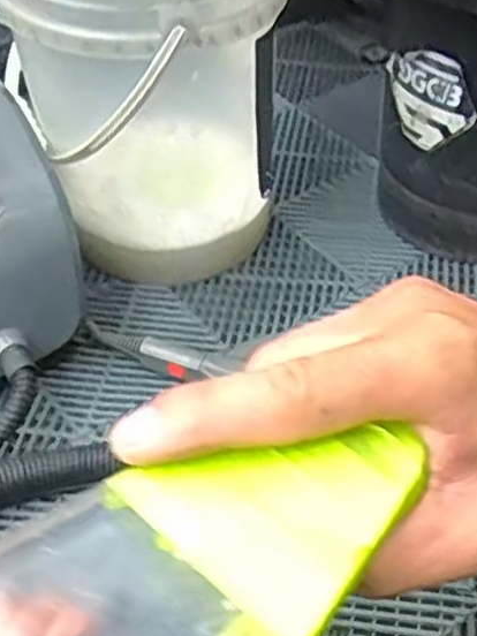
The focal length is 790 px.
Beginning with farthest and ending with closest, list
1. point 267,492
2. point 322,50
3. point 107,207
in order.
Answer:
point 322,50 > point 107,207 > point 267,492

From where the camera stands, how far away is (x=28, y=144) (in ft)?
2.79

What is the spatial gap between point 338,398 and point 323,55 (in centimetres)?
125.0

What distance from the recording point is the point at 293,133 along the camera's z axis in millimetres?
1190

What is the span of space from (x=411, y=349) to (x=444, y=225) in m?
0.80

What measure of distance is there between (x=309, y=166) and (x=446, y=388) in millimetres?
977

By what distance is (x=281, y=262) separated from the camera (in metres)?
1.02

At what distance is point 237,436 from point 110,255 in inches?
31.87

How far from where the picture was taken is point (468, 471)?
0.21 meters

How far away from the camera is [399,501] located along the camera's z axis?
0.20 meters

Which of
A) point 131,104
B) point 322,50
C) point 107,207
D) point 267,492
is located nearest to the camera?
point 267,492

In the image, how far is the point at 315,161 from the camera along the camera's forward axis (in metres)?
1.16

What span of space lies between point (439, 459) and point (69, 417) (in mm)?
682

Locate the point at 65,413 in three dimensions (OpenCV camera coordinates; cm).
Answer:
(-18.4, 10.4, 85.4)

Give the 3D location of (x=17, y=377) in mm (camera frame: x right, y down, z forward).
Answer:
(-215, 61, 796)

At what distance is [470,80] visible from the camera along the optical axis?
83.2 centimetres

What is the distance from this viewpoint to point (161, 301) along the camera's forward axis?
3.202 ft

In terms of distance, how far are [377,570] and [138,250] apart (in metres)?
0.79

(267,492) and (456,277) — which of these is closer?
(267,492)

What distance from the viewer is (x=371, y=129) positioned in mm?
1172

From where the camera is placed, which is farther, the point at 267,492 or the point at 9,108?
the point at 9,108

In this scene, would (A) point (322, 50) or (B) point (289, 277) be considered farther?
(A) point (322, 50)

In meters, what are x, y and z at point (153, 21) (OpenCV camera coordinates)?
(-0.073, -0.259, 0.776)
